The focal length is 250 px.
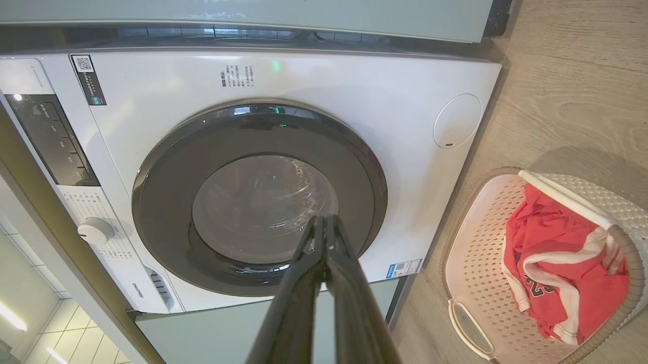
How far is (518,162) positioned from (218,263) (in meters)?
0.656

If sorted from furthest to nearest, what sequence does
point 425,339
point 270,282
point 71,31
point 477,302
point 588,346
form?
point 425,339
point 270,282
point 477,302
point 71,31
point 588,346

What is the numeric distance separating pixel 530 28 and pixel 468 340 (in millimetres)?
559

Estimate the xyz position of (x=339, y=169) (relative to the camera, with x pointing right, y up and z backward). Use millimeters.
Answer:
(34, 20, -469)

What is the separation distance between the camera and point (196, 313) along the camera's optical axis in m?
0.654

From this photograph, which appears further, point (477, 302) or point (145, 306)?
point (145, 306)

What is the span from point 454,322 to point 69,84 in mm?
717

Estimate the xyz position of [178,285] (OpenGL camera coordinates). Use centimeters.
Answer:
(-34.0, -25.2, -58.6)

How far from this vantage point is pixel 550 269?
0.339m

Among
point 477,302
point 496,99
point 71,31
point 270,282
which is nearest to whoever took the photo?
point 71,31

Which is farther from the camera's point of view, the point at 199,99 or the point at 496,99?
the point at 496,99

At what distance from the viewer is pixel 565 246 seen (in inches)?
12.85

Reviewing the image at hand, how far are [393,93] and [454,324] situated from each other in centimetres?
42.4

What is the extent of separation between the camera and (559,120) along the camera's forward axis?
15.56 inches

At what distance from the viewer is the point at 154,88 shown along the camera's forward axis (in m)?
0.364

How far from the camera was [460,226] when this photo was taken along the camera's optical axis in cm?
45.6

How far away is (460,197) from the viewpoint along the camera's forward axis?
0.618 metres

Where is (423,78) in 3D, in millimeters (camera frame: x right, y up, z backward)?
(182, 183, -441)

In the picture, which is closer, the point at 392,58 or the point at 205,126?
the point at 205,126

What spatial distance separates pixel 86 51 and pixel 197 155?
0.197 metres

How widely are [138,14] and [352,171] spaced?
40.3cm

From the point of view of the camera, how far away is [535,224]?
1.260 feet

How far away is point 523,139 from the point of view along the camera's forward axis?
1.499 feet
